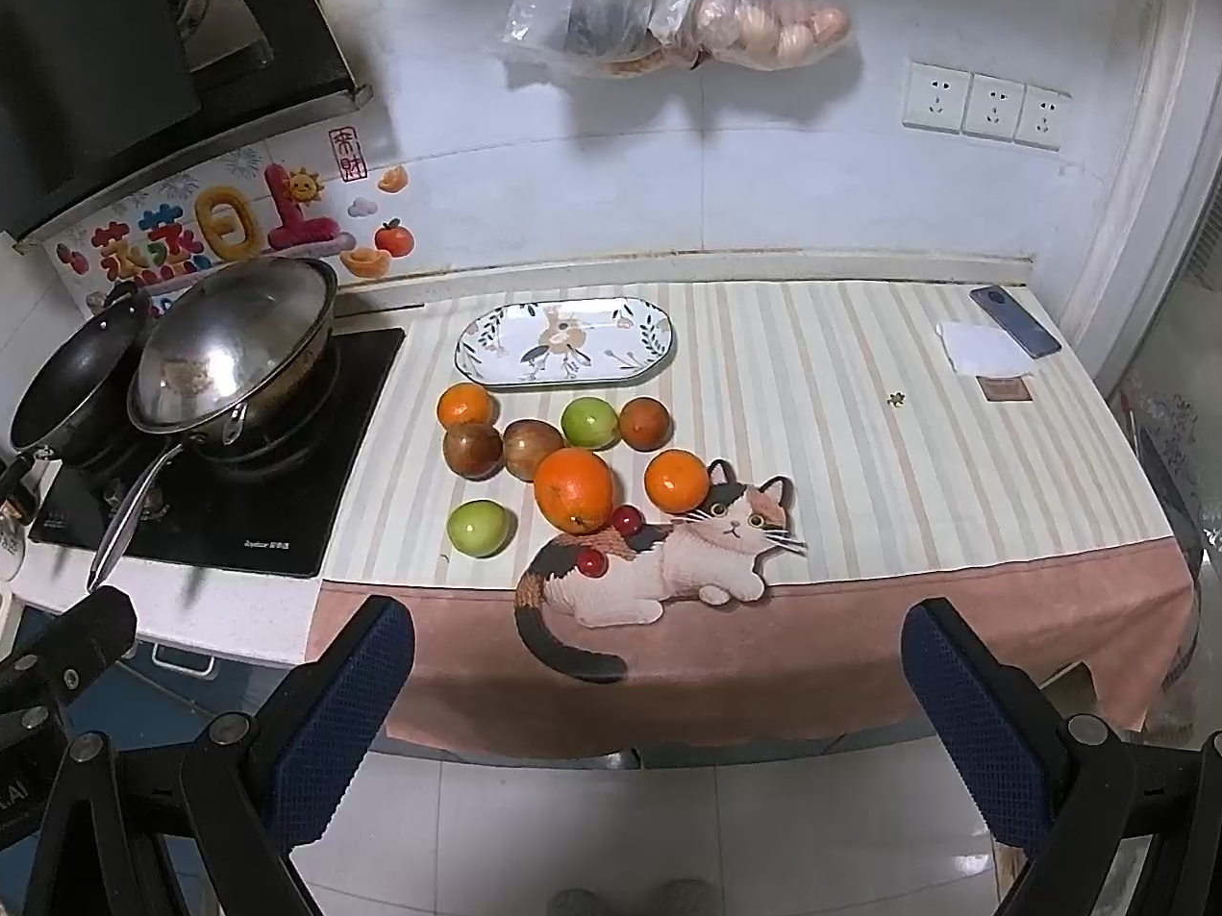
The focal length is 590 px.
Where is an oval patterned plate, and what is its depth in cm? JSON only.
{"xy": [544, 340], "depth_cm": 75.2}
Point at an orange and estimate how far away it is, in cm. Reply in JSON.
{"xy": [571, 483], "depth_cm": 54.0}
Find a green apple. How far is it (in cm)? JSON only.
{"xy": [480, 527], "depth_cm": 54.4}
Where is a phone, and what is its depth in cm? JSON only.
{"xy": [1014, 318], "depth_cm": 76.5}
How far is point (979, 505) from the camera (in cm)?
56.9
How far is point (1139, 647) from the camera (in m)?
0.538
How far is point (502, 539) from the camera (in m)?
0.555
